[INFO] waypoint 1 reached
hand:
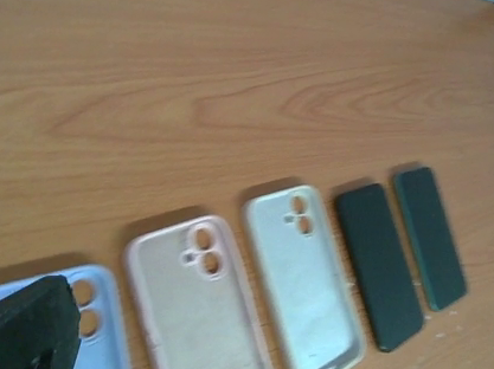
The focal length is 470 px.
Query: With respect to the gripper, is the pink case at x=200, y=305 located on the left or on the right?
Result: Left
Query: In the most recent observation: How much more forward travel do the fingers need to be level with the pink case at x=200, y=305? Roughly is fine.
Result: Roughly 7 inches
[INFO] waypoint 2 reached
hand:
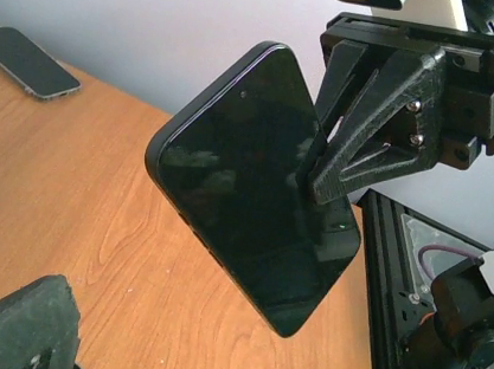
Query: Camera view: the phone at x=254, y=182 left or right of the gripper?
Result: Left
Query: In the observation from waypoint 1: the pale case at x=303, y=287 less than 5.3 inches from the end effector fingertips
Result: No
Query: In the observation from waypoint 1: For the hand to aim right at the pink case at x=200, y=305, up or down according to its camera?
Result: Down
